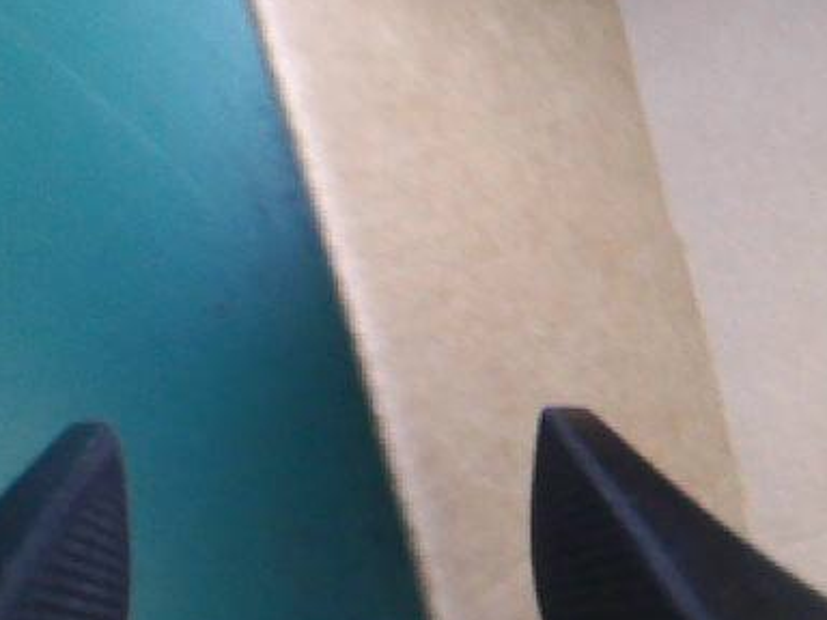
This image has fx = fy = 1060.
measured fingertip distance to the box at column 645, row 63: 161 millimeters.
